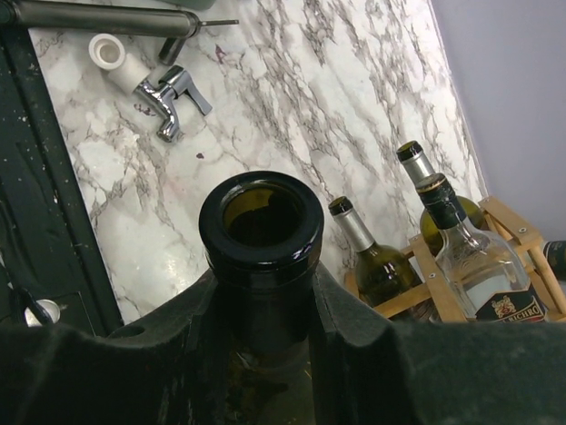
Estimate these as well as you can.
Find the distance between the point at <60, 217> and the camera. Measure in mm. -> 369 mm
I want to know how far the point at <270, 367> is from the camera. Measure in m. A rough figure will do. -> 0.14 m
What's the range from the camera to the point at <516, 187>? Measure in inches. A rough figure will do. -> 28 in
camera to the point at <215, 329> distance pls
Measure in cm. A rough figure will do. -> 8 cm
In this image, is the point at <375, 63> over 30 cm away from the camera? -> yes
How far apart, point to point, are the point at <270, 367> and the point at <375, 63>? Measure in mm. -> 605 mm
